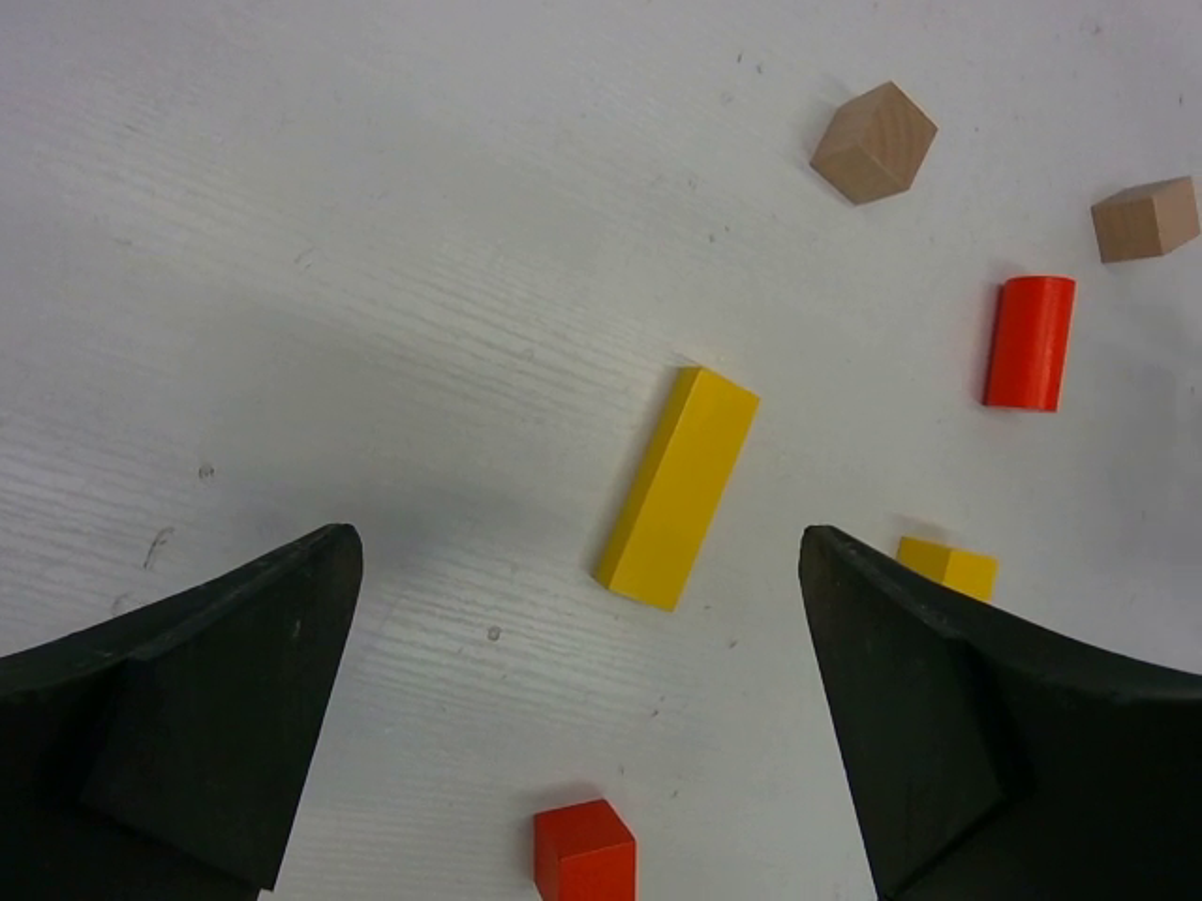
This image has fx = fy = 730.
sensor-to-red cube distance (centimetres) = 22
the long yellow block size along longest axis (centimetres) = 8
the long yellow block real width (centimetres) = 3
